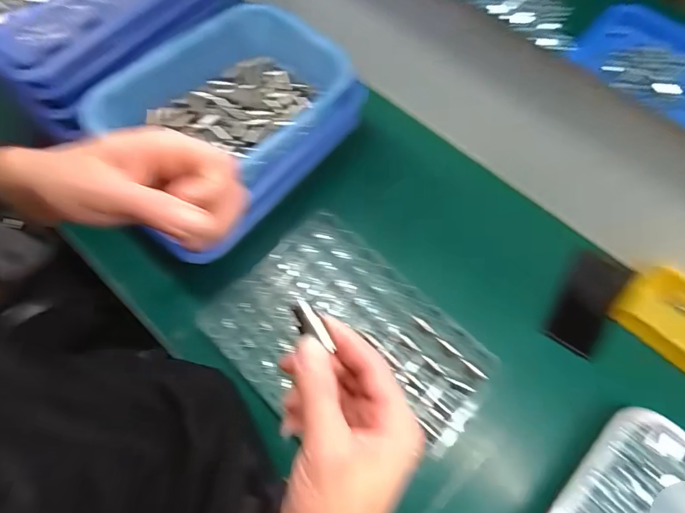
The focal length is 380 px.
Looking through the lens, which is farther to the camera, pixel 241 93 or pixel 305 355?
pixel 241 93

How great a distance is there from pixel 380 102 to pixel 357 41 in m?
0.112

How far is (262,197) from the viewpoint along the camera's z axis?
54.9cm

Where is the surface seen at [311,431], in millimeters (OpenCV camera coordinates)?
(-15, 87, 187)

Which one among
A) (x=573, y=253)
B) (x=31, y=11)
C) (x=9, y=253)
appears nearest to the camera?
(x=9, y=253)

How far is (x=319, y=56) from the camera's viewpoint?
1.923 feet

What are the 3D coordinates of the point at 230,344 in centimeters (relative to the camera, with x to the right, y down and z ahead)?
(-16.0, 12.6, 54.4)

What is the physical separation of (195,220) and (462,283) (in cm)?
58.8

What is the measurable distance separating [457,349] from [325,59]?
1.568 ft

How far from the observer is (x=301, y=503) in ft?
0.591

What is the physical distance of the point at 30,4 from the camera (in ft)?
1.573

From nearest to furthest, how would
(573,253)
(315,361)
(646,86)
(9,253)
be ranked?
(315,361), (9,253), (573,253), (646,86)

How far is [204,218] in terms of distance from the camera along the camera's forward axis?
203mm

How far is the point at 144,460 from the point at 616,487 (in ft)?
1.680

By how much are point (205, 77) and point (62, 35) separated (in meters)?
0.184

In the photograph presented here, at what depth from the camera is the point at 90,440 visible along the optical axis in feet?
0.888

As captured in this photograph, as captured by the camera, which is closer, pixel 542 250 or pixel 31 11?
pixel 31 11

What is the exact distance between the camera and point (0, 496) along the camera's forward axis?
191mm

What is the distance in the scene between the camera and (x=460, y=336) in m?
0.533

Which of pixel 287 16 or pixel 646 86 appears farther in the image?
pixel 646 86

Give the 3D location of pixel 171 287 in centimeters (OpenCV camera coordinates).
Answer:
(-27.7, 5.0, 61.1)

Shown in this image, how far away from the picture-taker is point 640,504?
1.444 ft

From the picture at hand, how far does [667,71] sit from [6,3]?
1.049 meters
